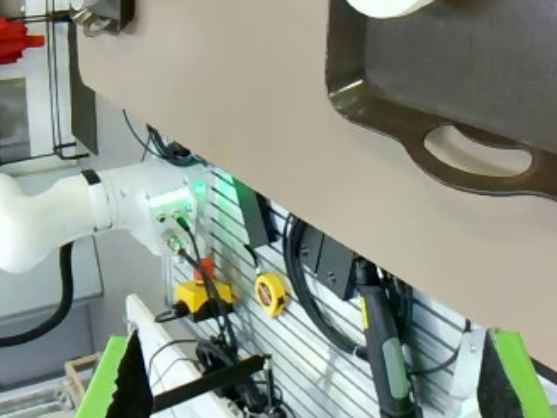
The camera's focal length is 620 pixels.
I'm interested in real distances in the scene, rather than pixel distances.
Between the spot at pixel (67, 189) and the spot at pixel (231, 257), how far is it? Tell me briefly.
31.3 cm

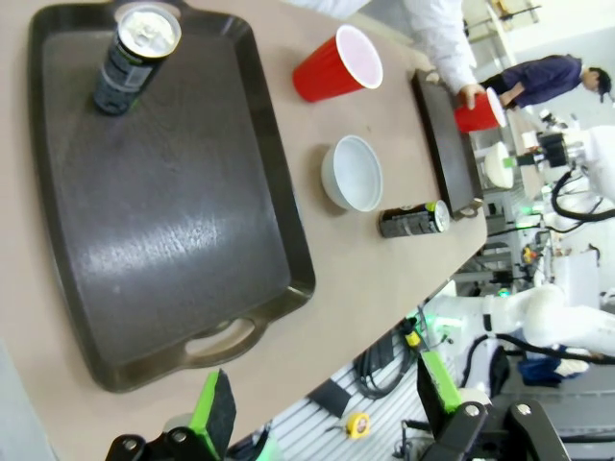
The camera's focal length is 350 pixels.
Between the spot at pixel (502, 155) and the spot at pixel (353, 119), how far is it? Tell me briefly.
46.2 cm

